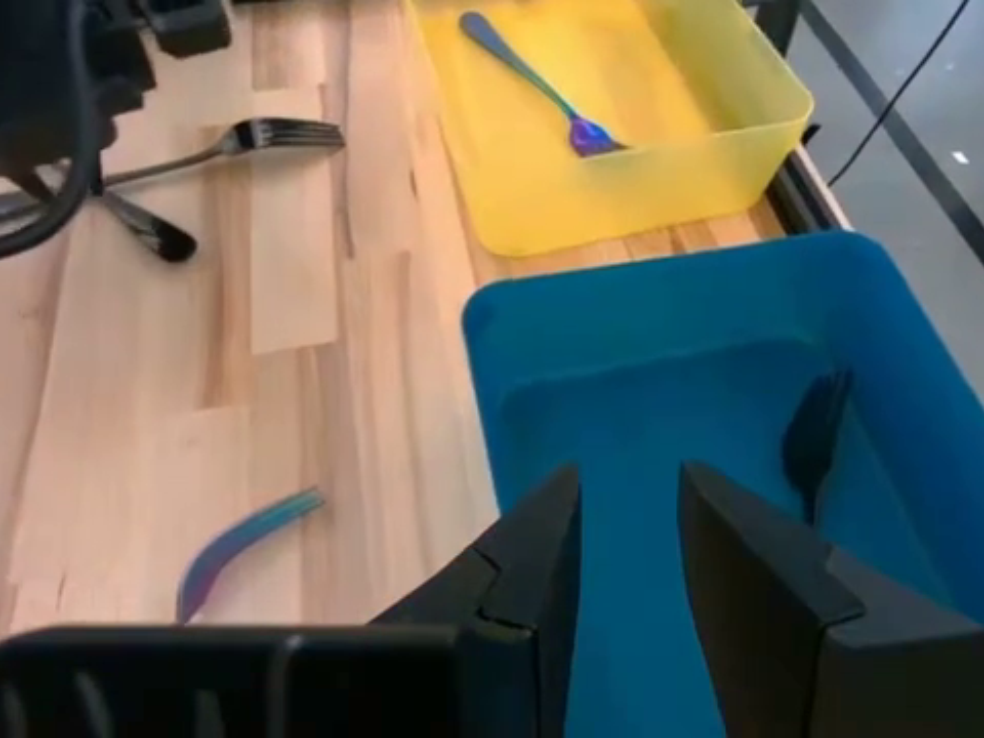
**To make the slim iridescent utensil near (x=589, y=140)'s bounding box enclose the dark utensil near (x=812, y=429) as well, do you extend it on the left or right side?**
Right.

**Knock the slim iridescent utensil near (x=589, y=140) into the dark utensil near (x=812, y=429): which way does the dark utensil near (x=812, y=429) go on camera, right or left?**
Right.

